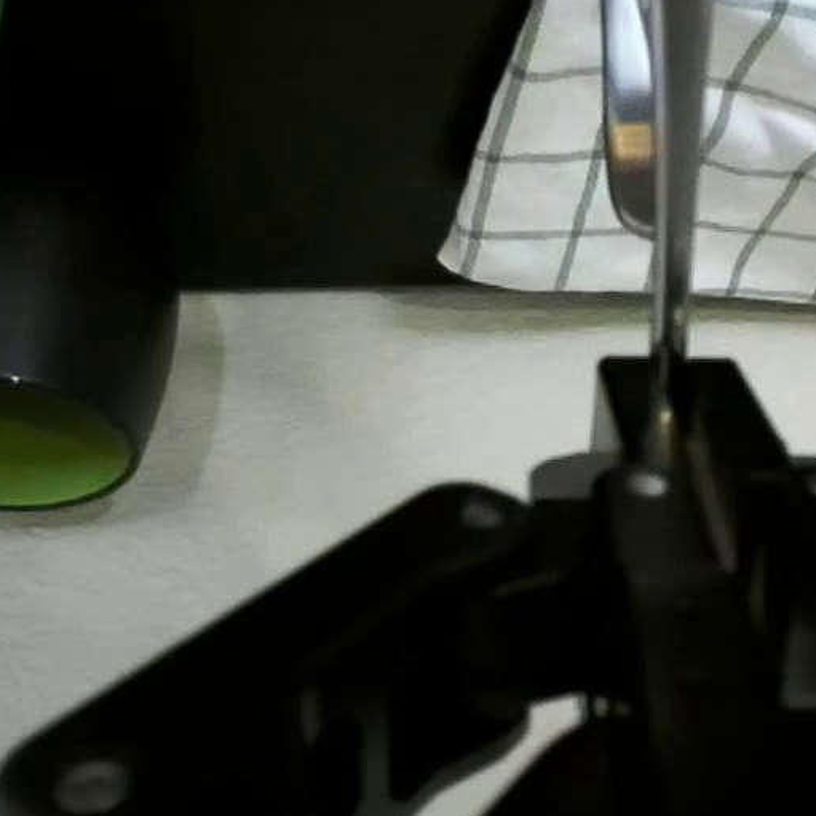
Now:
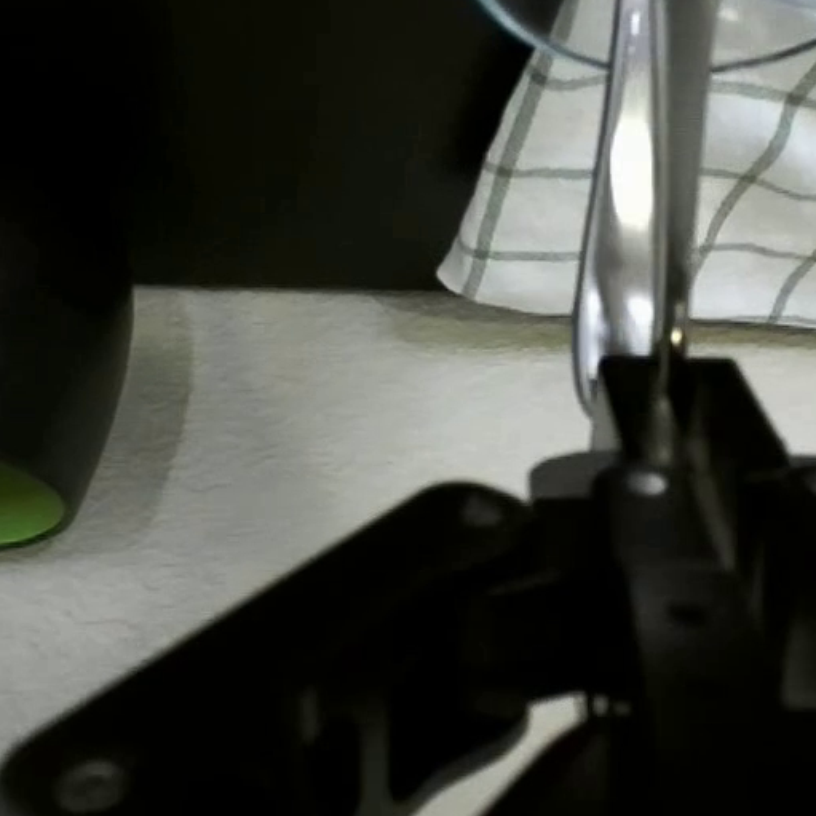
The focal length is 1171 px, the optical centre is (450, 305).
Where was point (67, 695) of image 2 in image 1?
[131, 635]
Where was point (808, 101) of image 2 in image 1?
[743, 86]
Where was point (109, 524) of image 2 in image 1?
[161, 490]
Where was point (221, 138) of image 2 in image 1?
[249, 145]
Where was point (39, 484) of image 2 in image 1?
[111, 429]
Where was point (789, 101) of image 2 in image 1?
[727, 87]
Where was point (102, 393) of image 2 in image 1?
[157, 362]
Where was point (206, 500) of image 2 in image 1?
[243, 468]
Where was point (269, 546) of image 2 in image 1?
[300, 505]
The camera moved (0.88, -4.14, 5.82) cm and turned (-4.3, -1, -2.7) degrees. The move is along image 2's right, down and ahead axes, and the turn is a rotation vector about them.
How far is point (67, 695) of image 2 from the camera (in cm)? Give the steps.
In image 1: (131, 635)
Lens distortion: small
Without the rotation = (131, 635) rotated by (4.3, 1, 2.7) degrees = (145, 526)
Parallax in y = 526 − 695 = -169 px
Pixels from centre = 526 − 305 = 221 px
Depth = (focal length × move down − pixels from centre × move ahead) ÷ parallax = (1171 × (-4.14) − 221 × 5.82) ÷ (-169) = (-4847.94 − 1286.22) ÷ (-169) = -6134.16 ÷ (-169) = 36.3 cm
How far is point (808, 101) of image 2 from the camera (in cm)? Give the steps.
In image 1: (743, 86)
Lens distortion: small
Without the rotation = (743, 86) rotated by (4.3, 1, 2.7) degrees = (782, 7)
Parallax in y = 7 − 101 = -94 px
Pixels from centre = 7 − 305 = -298 px
Depth = (focal length × move down − pixels from centre × move ahead) ÷ parallax = (1171 × (-4.14) − (-298) × 5.82) ÷ (-94) = (-4847.94 − (-1734.36)) ÷ (-94) = -3113.58 ÷ (-94) = 33.1 cm
